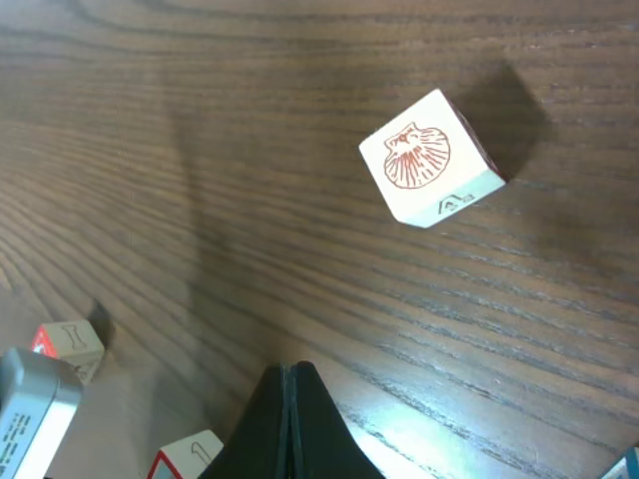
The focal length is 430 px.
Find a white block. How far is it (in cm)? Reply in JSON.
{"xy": [434, 172], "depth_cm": 12.6}
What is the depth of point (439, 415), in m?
0.149
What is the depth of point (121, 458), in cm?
25.5
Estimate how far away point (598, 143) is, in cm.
12.7
